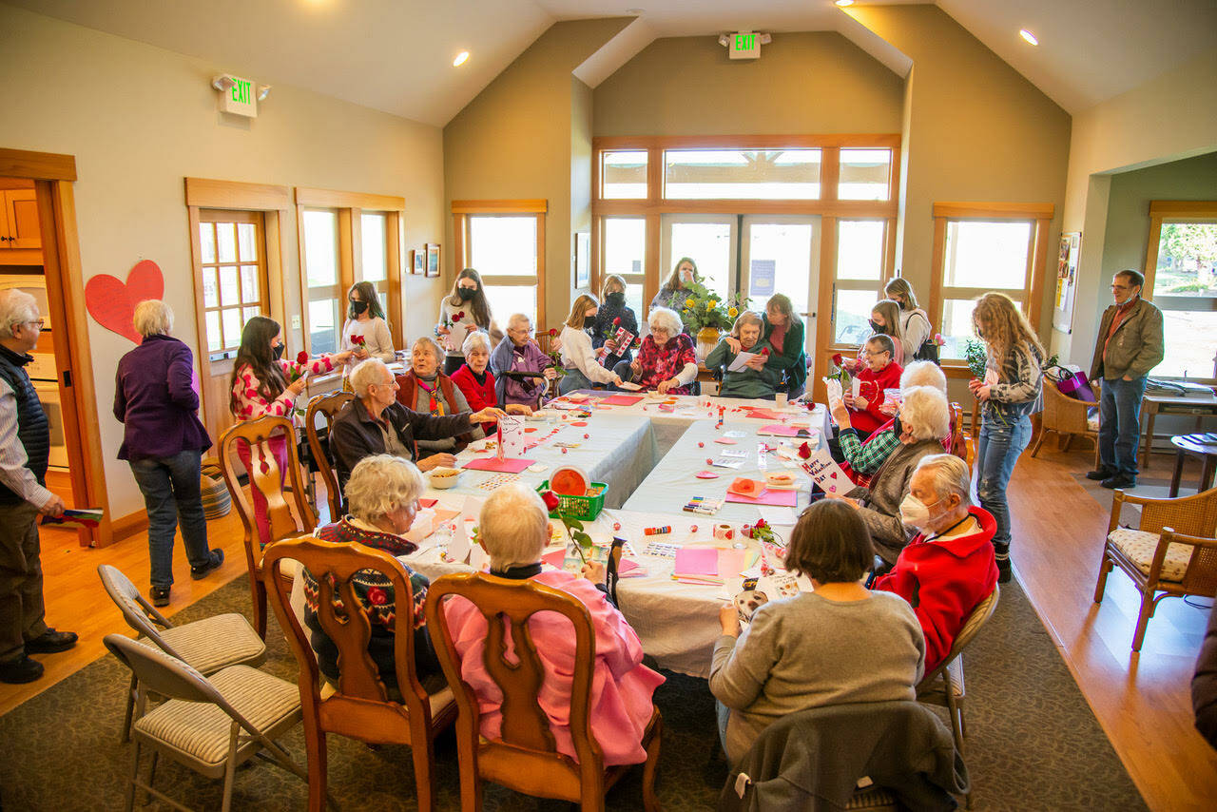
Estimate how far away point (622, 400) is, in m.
5.840
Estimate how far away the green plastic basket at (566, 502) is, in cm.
325.0
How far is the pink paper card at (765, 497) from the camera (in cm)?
353.9
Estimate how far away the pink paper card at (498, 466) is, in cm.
398.0
